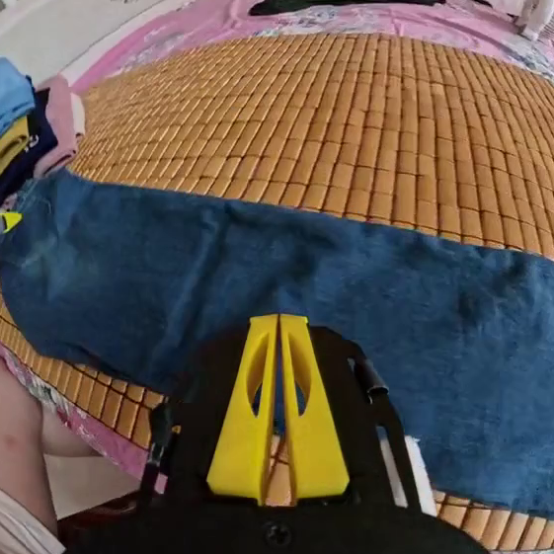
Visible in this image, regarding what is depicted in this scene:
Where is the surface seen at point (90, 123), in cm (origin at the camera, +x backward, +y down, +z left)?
(-62.1, -44.6, 51.5)

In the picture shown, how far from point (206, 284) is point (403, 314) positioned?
19.6 centimetres

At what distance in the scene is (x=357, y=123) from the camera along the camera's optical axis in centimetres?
37.3

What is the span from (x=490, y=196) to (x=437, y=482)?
12.84 inches

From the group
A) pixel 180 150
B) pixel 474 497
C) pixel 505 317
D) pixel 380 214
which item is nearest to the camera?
pixel 474 497

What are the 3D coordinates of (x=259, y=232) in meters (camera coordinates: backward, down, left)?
(-0.294, -0.047, 0.019)

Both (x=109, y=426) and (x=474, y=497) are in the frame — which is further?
(x=109, y=426)

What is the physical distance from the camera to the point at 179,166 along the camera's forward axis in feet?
1.34

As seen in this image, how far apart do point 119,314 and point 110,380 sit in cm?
7.9

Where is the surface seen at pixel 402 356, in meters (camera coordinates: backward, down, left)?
(-0.216, 0.065, -0.108)

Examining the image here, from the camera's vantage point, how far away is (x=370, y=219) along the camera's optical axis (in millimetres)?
295

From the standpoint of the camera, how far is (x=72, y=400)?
278mm

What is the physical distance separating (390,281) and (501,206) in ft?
0.64

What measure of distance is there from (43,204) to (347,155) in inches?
20.86

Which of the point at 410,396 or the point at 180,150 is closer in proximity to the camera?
the point at 410,396

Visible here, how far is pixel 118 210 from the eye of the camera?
0.37m

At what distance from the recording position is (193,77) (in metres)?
0.56

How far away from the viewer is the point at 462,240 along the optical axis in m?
0.26

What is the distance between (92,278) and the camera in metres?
0.33

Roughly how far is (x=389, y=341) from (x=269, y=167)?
0.27 m

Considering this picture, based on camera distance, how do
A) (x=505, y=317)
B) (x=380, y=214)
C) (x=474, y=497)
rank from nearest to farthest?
(x=474, y=497) < (x=505, y=317) < (x=380, y=214)

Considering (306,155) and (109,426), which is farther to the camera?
(306,155)

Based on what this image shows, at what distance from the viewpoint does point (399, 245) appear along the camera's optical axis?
0.26 m
